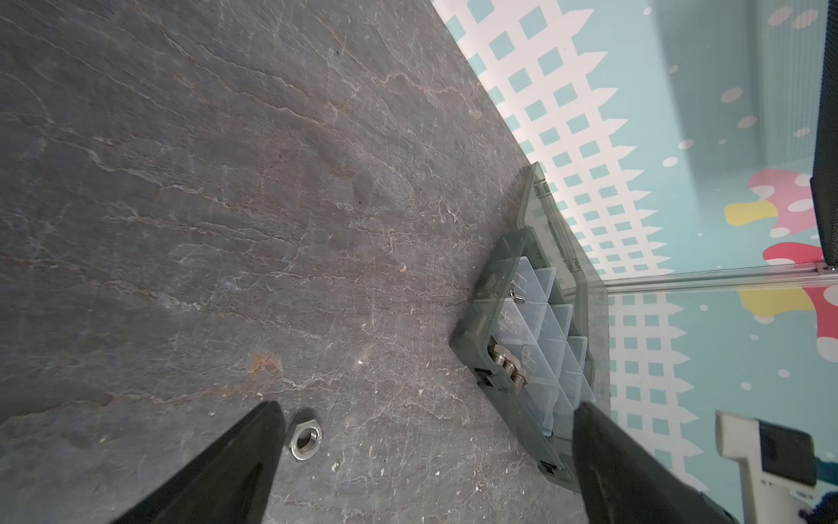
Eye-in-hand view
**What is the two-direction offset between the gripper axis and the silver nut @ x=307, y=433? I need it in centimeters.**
8.0 cm left, 10.8 cm down

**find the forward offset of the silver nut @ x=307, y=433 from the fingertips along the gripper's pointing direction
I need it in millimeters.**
69 mm

